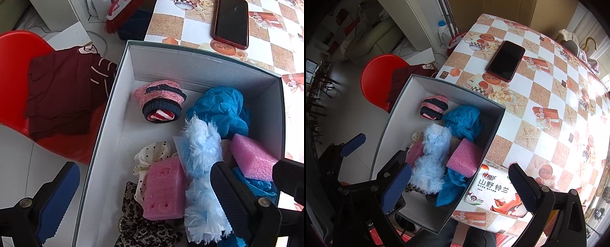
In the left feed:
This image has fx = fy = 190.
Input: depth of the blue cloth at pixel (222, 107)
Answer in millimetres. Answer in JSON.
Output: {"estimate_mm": 208}
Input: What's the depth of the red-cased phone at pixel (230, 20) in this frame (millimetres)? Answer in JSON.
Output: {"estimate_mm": 317}
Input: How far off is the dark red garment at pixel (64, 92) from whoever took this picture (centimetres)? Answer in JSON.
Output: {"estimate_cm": 54.4}
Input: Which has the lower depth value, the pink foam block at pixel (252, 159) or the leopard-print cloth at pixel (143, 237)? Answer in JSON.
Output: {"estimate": "pink foam block"}
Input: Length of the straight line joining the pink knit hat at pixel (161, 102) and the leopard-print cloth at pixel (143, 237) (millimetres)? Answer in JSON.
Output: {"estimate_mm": 172}
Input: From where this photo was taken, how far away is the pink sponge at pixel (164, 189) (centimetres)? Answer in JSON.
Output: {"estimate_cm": 19.9}
